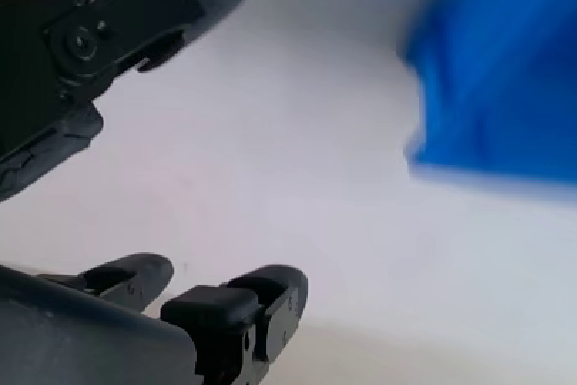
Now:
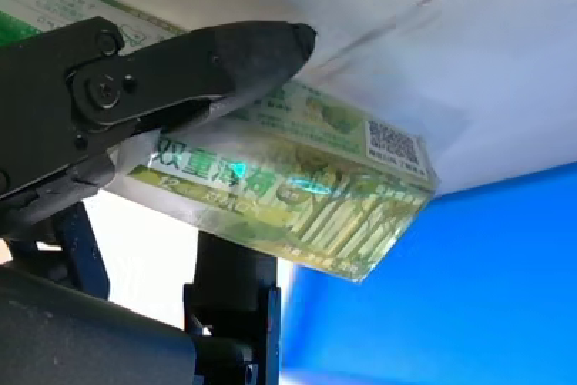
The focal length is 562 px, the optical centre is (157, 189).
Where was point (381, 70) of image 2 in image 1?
out of view
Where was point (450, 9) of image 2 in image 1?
out of view
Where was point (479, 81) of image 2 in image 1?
out of view
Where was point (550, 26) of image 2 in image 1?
out of view
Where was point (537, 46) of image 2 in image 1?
out of view
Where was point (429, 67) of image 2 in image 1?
out of view
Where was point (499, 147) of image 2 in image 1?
out of view
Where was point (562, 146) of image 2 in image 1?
out of view
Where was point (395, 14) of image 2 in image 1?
out of view
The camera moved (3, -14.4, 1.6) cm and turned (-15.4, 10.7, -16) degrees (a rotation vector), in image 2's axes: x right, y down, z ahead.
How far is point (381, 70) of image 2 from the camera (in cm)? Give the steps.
Match in image 1: out of view, so can't triangulate
Estimated depth ≈ 15.0 cm
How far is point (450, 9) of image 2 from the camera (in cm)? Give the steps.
Match in image 1: out of view, so can't triangulate
Estimated depth ≈ 12.4 cm
